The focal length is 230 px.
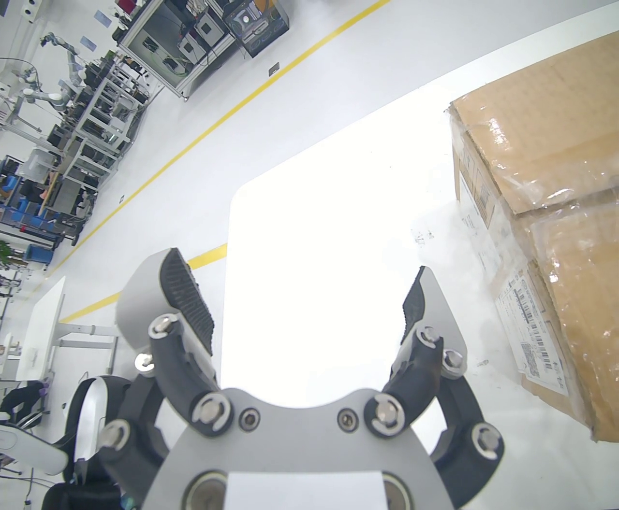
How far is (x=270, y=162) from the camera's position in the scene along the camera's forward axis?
1.58 meters

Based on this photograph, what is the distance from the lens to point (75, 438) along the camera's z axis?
4.091 ft

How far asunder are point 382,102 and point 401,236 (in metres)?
1.22

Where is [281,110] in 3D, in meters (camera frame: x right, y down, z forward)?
(-0.147, -1.092, 1.682)

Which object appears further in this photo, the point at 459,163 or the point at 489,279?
the point at 489,279

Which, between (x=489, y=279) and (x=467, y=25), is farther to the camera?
(x=467, y=25)

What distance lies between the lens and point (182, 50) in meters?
2.50

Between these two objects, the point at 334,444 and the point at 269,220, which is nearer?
the point at 334,444

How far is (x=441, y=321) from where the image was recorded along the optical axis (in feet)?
0.29

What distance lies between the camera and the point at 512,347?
22.7 cm

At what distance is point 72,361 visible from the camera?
2360 millimetres

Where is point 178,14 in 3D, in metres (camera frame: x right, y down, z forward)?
(-1.449, -2.869, 2.461)

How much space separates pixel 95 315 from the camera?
2.49m

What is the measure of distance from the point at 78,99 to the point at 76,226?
212.4 centimetres

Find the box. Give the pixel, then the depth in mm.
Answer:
(546, 194), 134 mm

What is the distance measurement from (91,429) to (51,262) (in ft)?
17.63

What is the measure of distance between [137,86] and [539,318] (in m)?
6.38

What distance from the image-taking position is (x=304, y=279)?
409 millimetres
